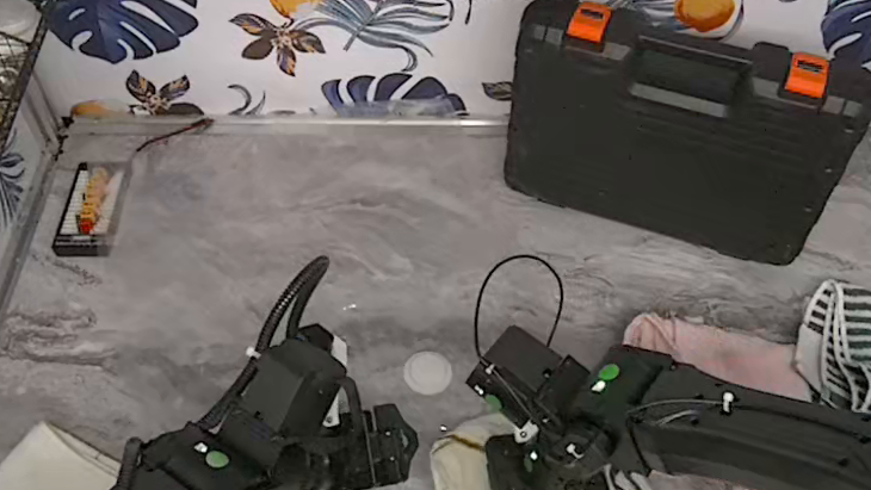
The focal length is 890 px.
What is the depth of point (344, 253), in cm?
110.7
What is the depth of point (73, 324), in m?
1.034
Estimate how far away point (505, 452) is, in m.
0.770
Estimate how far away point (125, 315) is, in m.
1.041
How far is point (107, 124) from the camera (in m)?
1.271
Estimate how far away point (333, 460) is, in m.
0.736
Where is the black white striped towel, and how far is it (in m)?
(852, 342), 0.983 m
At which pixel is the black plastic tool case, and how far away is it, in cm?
(601, 116), 93.8 cm
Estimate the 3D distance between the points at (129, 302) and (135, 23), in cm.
36.9
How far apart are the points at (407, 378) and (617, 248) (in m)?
0.322
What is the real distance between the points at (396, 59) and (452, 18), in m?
0.103
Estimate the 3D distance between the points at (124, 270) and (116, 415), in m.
0.192
